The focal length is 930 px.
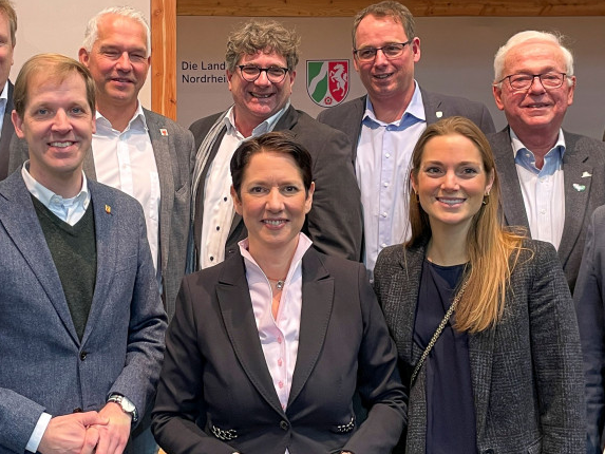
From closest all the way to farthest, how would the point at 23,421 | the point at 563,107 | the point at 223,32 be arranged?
the point at 23,421, the point at 563,107, the point at 223,32

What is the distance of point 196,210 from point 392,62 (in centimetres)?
80

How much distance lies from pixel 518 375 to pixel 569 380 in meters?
0.11

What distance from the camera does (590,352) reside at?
230 centimetres

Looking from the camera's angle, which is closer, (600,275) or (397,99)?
(600,275)

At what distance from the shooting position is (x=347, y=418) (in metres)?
2.13

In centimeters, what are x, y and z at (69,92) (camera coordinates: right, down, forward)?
(-53, -31, 211)

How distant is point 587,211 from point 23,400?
165cm

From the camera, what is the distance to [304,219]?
7.91ft

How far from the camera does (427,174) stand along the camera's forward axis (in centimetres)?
218

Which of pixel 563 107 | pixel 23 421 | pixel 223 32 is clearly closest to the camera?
pixel 23 421

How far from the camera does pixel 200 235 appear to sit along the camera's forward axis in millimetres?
2888

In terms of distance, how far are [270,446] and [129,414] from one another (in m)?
0.33

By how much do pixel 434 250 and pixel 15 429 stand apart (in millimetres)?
1042

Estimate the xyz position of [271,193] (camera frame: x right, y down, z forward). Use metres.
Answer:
(-0.07, -0.07, 2.10)

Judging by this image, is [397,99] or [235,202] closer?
[235,202]

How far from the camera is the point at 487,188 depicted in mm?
2163

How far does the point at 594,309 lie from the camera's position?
2.31 metres

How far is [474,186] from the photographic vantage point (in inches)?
84.0

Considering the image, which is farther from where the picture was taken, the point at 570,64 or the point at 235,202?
the point at 570,64

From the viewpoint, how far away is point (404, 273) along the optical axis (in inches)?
87.6

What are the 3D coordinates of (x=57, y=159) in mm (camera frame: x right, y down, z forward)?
(-558, -152, 2094)

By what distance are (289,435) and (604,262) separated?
0.88m
